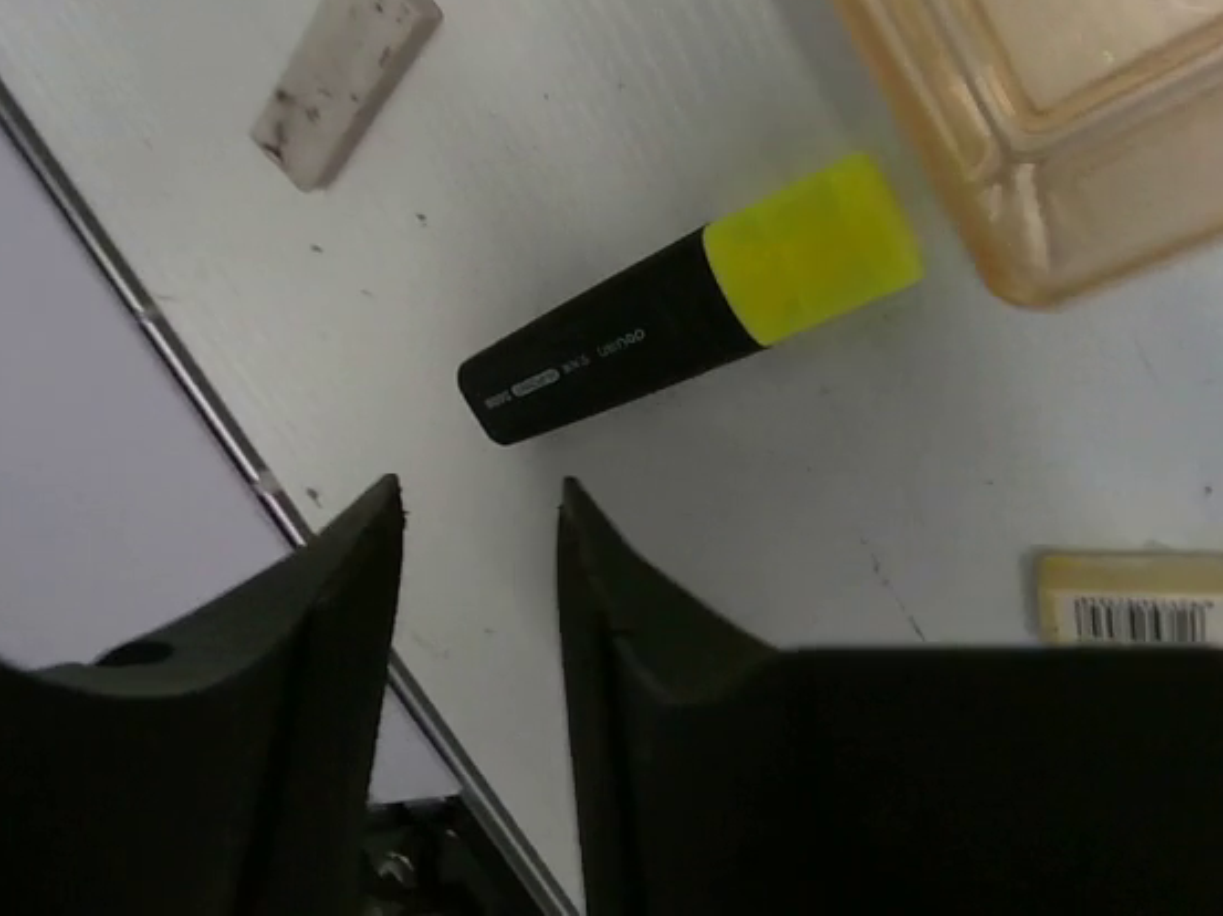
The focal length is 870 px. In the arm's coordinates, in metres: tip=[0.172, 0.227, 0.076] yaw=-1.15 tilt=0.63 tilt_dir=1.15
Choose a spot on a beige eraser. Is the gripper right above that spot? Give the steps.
Beige eraser: at (374, 21)
Where the gripper would land: (591, 385)
Gap right in the image ≈ -0.051 m
Gap up in the image ≈ 0.073 m
Image right, in the arm's axes = (cos(yaw), sin(yaw)) = (cos(-1.15), sin(-1.15)) = (0.408, -0.913)
Image up, in the arm's axes = (-sin(yaw), cos(yaw)) = (0.913, 0.408)
Move = gap right · image right + gap up · image up = -0.051 · (0.408, -0.913) + 0.073 · (0.913, 0.408) = (0.046, 0.076) m
Goal = tip + move = (0.172, 0.227) + (0.046, 0.076) = (0.218, 0.303) m
Length of the move = √(0.046² + 0.076²) = 0.089 m
Lined up (within 0.02 m)? 0.089 ≥ 0.02, so no
